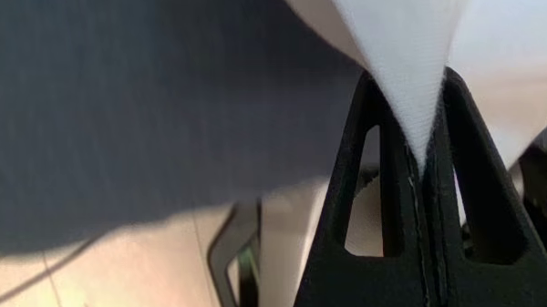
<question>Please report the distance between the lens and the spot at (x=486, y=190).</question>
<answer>9.4 cm</answer>
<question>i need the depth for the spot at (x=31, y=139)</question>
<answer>17.8 cm</answer>
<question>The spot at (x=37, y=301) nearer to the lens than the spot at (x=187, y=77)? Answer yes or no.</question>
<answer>no</answer>
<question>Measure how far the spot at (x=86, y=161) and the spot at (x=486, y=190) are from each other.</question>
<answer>13.0 cm</answer>
